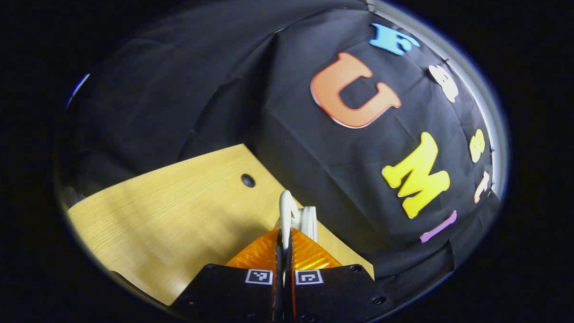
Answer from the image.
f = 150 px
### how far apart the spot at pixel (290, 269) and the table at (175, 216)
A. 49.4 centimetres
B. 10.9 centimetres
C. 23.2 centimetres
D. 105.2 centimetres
C

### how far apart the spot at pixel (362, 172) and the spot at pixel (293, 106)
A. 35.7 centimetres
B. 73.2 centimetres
A

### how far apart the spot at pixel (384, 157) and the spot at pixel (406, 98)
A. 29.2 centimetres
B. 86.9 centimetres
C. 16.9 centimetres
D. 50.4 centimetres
A

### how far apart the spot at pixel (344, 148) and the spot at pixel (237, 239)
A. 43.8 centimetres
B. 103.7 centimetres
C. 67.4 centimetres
A

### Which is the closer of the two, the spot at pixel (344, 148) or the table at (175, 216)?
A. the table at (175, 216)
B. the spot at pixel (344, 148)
A

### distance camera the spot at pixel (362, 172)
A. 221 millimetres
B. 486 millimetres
B

